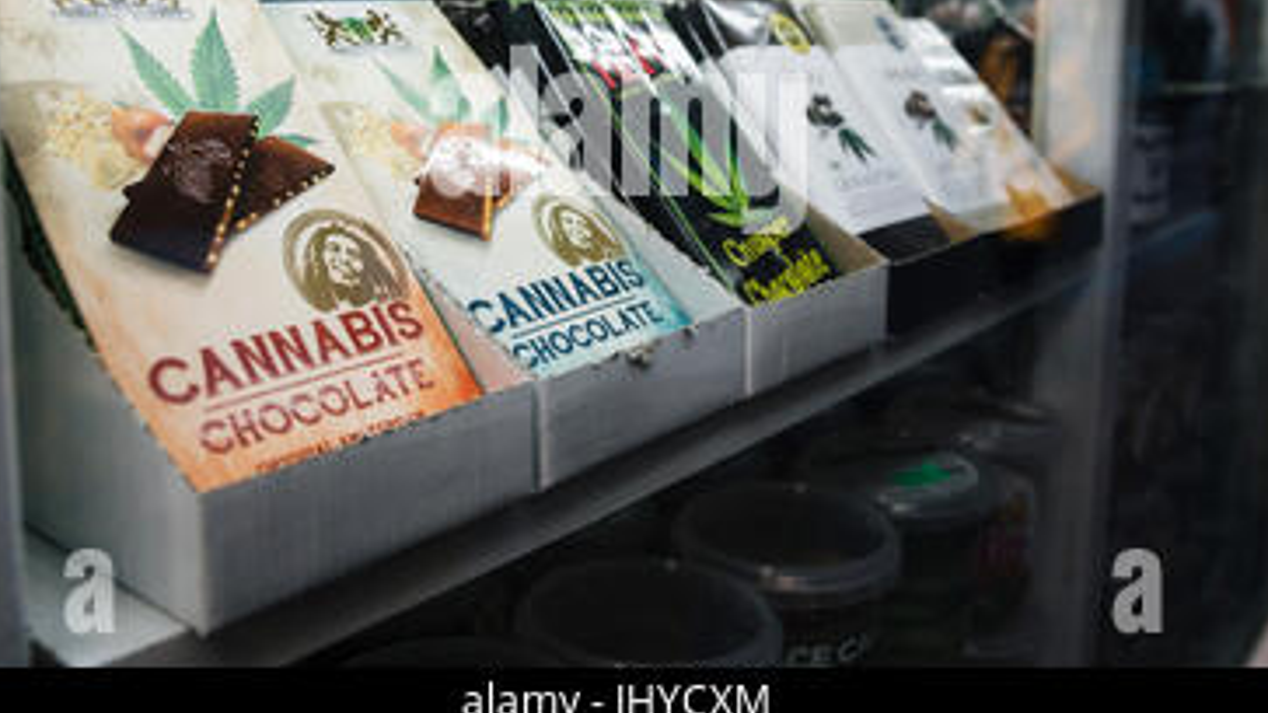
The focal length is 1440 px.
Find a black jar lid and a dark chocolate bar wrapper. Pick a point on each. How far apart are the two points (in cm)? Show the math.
Black jar lid: pixel (906, 480), depth ≈ 68.4 cm
Dark chocolate bar wrapper: pixel (672, 106), depth ≈ 50.9 cm
Gap in the image plane ≈ 20.5 cm
Depth gap = 68.4 - 50.9 = 17.5 cm
Straight-line distance = √(gap in the image plane² + depth gap²) = √(20.5² + 17.5²) = 27.0 cm
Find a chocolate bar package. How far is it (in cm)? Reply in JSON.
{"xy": [207, 214], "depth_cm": 36.1}
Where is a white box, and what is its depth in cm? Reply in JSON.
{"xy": [253, 515], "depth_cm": 31.2}
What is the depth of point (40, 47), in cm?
36.7
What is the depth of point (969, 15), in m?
0.762
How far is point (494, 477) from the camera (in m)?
0.364
